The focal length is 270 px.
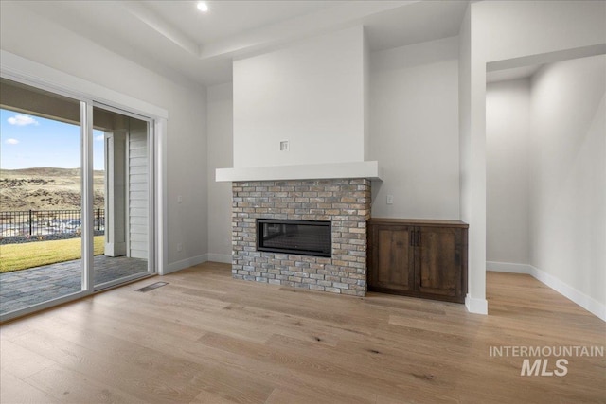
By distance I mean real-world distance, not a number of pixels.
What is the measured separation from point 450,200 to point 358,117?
159 centimetres

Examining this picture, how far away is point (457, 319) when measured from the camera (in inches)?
101

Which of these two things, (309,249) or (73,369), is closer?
(73,369)

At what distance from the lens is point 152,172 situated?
411 centimetres

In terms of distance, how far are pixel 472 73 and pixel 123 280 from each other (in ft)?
16.1

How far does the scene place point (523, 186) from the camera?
4.02 metres

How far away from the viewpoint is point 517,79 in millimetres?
4008

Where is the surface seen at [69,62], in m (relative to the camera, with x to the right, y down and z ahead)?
(-2.58, -1.54, 2.97)

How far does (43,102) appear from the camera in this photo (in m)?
2.87

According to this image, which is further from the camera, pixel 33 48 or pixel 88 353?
pixel 33 48

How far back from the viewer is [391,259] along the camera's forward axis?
321 cm

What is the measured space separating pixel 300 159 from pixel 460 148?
6.56ft

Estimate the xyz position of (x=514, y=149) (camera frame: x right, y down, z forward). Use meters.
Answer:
(3.18, -0.78, 4.04)

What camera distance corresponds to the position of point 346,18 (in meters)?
3.07

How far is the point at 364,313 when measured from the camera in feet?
8.85

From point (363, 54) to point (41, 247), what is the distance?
4.23 meters

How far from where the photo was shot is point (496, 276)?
12.6 ft

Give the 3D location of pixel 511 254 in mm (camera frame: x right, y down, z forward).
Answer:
(3148, 799, 4055)

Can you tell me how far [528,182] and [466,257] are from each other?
6.95 ft

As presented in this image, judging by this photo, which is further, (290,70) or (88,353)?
(290,70)

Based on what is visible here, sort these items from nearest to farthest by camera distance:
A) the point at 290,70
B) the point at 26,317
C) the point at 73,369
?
the point at 73,369, the point at 26,317, the point at 290,70

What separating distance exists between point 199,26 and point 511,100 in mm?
4564

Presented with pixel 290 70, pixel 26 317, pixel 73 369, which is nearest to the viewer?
pixel 73 369
